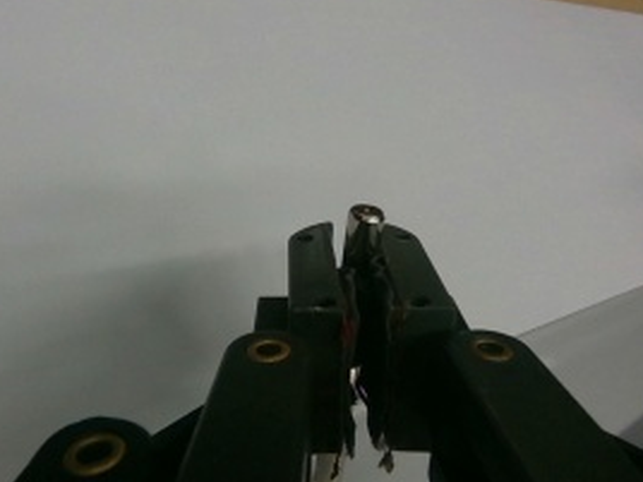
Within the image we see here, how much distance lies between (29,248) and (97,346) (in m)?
0.03

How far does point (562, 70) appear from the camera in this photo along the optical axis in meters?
0.30

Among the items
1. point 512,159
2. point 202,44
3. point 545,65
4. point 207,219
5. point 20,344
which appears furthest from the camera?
point 545,65

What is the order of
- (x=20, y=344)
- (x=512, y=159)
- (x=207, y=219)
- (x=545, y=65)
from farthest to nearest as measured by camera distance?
(x=545, y=65)
(x=512, y=159)
(x=207, y=219)
(x=20, y=344)

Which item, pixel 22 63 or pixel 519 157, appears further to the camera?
pixel 519 157

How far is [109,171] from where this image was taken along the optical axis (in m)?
0.14

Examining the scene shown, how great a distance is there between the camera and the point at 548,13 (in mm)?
340

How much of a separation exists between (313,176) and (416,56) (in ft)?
0.34

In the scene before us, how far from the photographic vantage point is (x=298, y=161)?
0.577 ft

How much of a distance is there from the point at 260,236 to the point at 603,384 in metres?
0.13

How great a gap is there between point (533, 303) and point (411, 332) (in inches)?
5.15

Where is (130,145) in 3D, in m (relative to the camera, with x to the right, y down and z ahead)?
(-0.056, -0.028, 0.150)

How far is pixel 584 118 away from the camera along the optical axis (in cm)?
28.3

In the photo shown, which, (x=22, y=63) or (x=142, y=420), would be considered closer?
(x=142, y=420)

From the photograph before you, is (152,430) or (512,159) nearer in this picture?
(152,430)

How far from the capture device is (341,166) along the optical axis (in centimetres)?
18.3

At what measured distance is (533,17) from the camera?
325 mm

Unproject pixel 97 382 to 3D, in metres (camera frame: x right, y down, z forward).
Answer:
(-0.050, 0.032, 0.113)

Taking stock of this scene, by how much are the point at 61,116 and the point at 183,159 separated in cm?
3.6

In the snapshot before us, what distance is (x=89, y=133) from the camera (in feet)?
0.48

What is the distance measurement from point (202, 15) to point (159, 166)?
0.250ft

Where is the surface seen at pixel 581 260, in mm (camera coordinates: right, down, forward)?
(105, 8, 215)

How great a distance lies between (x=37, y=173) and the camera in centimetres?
13.3
